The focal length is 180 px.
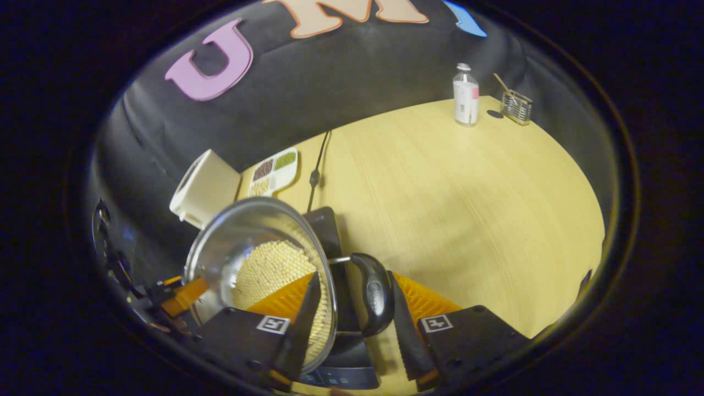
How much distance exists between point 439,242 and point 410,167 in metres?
0.170

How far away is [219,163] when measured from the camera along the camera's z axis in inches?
15.20

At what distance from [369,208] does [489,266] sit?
0.226m

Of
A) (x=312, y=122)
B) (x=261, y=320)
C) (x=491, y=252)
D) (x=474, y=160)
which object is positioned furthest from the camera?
(x=312, y=122)

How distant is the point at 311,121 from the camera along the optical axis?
0.438 metres

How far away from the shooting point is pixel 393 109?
44.6 cm

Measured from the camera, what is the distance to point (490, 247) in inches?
7.53

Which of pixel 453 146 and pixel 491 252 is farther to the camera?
pixel 453 146

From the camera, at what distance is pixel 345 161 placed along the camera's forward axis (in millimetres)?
387

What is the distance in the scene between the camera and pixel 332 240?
228 mm

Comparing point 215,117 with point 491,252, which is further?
point 215,117

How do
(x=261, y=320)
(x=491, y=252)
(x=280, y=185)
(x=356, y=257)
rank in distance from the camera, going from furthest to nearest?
(x=280, y=185), (x=491, y=252), (x=356, y=257), (x=261, y=320)

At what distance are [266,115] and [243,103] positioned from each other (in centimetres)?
8.2

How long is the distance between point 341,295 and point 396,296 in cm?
10.2

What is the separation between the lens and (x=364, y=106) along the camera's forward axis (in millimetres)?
427

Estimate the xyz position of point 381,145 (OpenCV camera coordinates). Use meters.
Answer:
(0.065, -0.147, 0.382)

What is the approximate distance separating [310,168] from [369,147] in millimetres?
151

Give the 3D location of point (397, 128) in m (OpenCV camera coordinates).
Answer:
(0.113, -0.210, 0.399)

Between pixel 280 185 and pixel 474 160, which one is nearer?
pixel 474 160

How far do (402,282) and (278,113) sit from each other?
0.494 m

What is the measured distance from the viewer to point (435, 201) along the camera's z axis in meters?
0.266

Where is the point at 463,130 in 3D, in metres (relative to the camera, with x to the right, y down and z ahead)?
(0.265, -0.195, 0.331)

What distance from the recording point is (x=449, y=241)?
0.734ft
